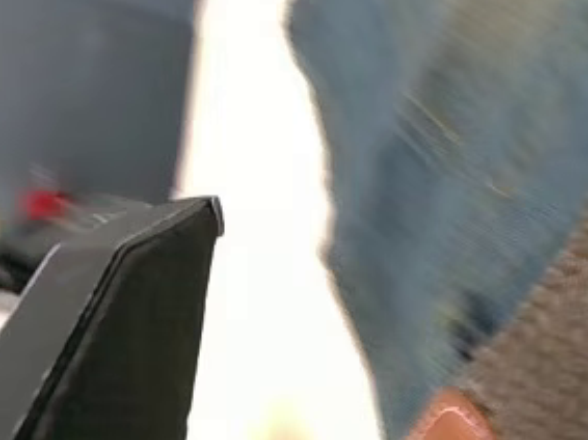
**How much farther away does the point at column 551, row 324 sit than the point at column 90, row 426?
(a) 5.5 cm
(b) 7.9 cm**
a

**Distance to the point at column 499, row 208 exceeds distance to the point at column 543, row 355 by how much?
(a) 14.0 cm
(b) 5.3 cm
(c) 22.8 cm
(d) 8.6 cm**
b

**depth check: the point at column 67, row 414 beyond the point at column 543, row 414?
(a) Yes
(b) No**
b

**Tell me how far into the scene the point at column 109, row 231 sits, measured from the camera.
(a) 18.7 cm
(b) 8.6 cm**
b

